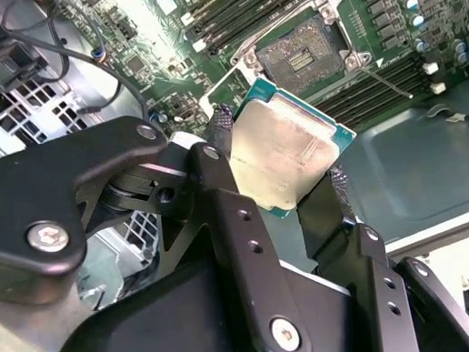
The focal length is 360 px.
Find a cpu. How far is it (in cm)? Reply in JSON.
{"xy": [292, 151], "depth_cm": 14.2}
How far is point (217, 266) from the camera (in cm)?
7.7
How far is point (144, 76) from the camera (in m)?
0.32
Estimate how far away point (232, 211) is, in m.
0.09
